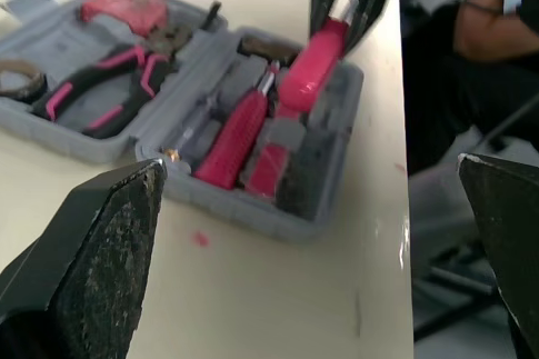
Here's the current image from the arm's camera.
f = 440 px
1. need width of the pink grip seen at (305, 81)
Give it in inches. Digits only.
0.8
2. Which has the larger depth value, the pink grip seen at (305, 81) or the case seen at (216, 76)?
case
